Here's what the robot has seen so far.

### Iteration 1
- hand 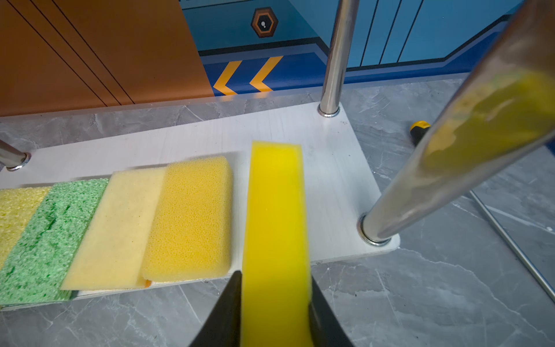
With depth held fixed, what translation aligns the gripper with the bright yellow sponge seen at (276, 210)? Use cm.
0.3 to the right, then 3.5 up

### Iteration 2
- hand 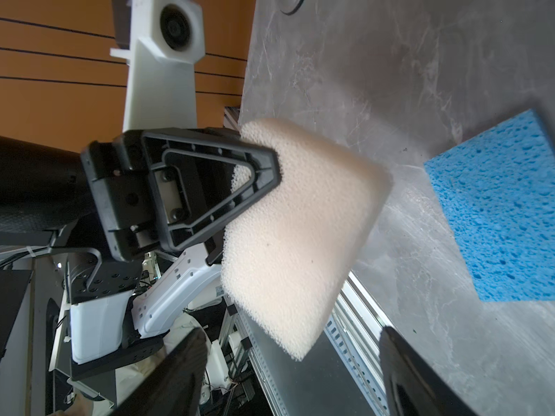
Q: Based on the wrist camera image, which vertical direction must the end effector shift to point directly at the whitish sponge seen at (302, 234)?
up
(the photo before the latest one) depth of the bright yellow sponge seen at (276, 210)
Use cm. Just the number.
8.3
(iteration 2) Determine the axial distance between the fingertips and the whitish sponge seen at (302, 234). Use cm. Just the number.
3.1
